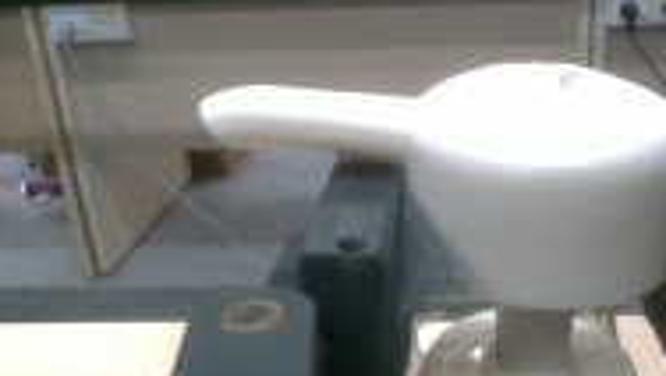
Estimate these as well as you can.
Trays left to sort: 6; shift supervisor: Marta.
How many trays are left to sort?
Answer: There are 6 trays left to sort.
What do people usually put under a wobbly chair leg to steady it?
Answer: A folded piece of paper
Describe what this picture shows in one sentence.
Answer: A white pump dispenser head is seen close up beside dark gripper parts, with a light wood surface below and office-style panels in the background.
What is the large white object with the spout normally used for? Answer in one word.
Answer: Dispensing
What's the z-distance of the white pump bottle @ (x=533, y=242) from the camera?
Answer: 78 mm.
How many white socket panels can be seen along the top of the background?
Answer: There are two white socket panels.
